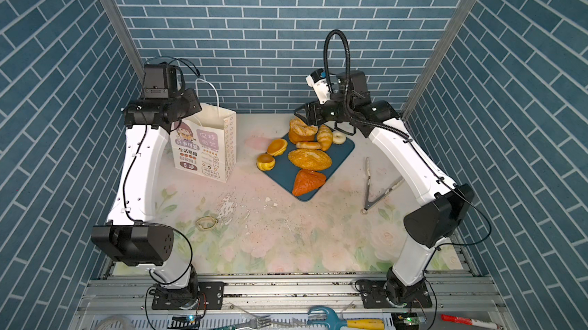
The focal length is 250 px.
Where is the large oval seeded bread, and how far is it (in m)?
(299, 159), 1.019 m
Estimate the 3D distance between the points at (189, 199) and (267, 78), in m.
0.60
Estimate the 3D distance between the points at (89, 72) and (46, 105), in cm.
20.1
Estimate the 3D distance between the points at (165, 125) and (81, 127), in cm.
43.0
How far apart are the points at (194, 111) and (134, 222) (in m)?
0.33
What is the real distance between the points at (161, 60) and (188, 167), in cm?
46.2
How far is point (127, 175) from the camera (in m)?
0.44
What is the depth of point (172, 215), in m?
0.92
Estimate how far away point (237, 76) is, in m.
1.11
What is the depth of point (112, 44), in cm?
90.5
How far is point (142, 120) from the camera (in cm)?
46.8
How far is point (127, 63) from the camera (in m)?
1.02
